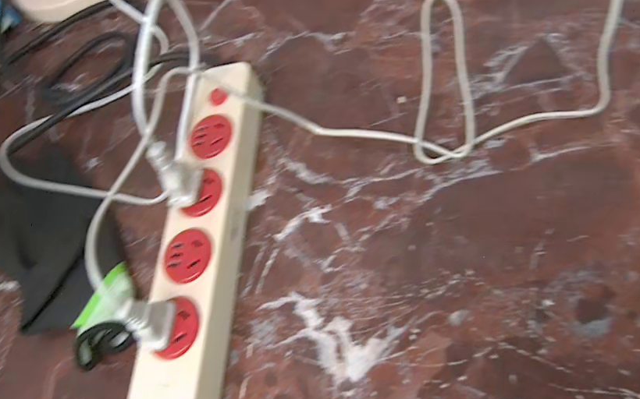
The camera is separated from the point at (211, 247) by 34.8 cm.
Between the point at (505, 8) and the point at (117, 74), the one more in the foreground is the point at (505, 8).
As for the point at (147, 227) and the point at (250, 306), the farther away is the point at (147, 227).
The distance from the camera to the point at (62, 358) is 38.6 cm.
